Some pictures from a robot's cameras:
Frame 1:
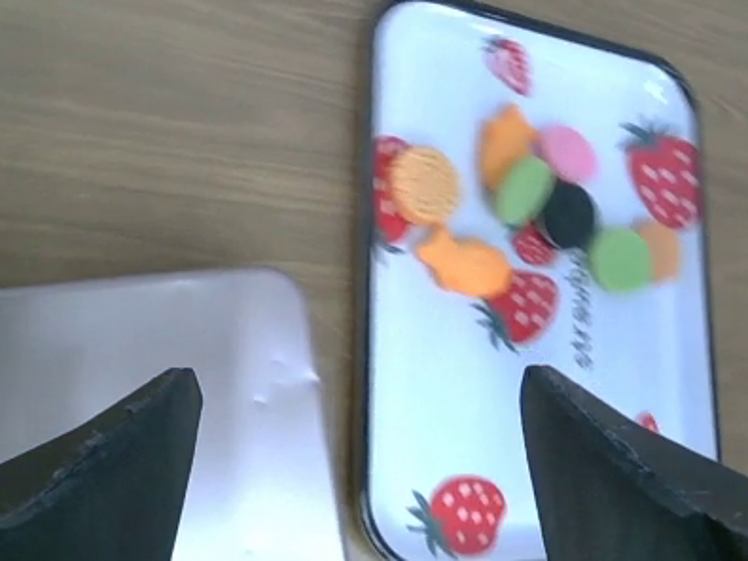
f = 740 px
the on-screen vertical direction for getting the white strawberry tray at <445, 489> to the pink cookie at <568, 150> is up
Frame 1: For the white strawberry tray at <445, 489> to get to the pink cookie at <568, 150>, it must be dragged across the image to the right.
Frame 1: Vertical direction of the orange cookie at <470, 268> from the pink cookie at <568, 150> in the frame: down
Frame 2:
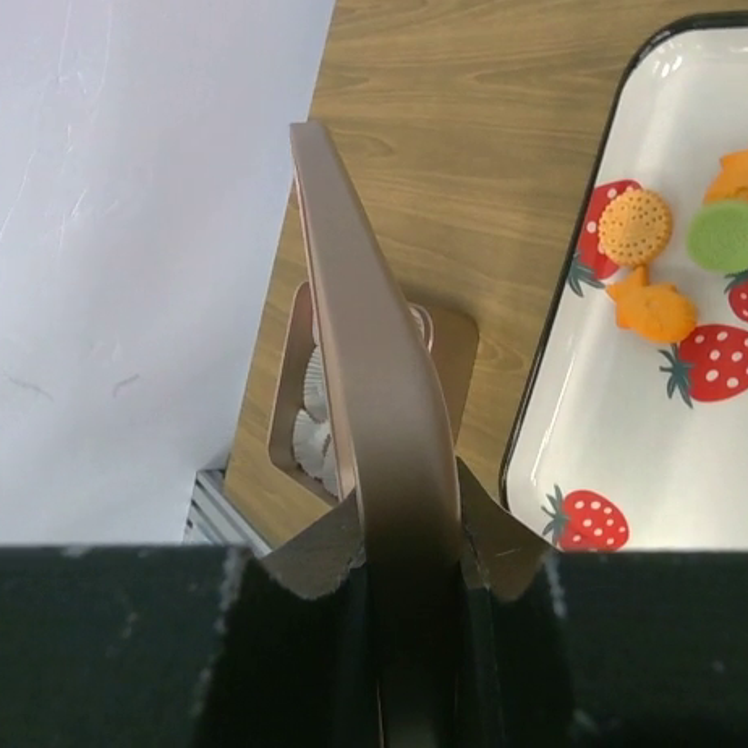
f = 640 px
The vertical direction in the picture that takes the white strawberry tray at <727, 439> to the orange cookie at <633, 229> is up.
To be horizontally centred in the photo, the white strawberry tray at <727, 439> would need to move left.
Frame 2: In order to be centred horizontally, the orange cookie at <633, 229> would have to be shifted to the left.
